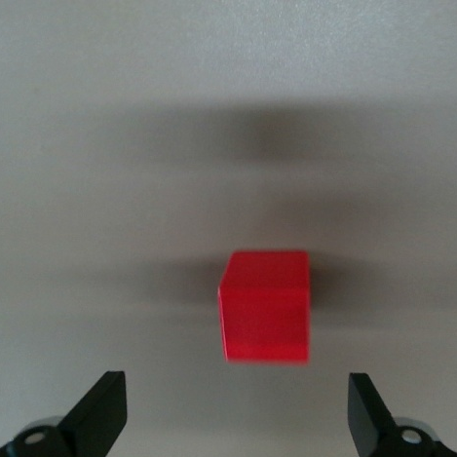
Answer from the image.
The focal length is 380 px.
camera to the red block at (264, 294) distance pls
It's 189 millimeters away.
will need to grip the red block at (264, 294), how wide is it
My estimate is 45 millimeters.
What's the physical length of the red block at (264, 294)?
Looks like 64 millimeters.
